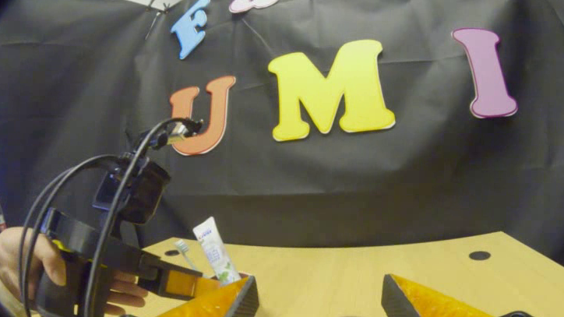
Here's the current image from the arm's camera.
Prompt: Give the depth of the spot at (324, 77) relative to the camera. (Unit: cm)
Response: 70.0

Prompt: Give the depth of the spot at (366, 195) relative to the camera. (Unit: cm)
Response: 62.6

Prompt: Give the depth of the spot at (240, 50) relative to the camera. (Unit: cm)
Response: 86.0

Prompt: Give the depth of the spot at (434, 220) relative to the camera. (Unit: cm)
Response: 55.0

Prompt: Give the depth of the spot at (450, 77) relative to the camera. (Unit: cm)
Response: 50.4

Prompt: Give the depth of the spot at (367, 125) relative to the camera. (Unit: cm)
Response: 63.2

